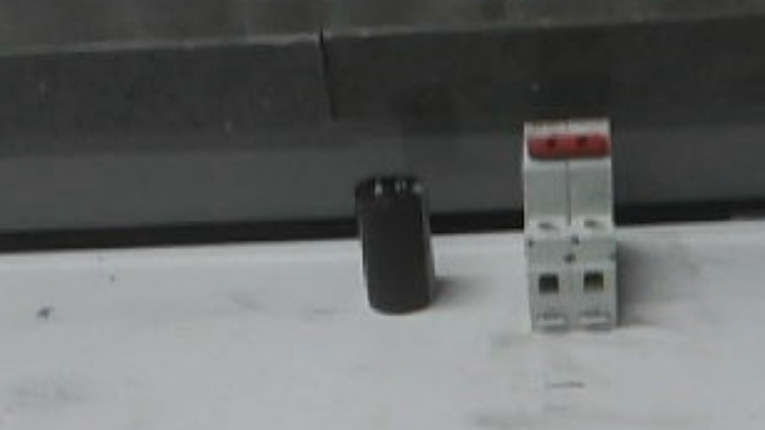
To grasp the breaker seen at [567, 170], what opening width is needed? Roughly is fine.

Probably around 3 cm.

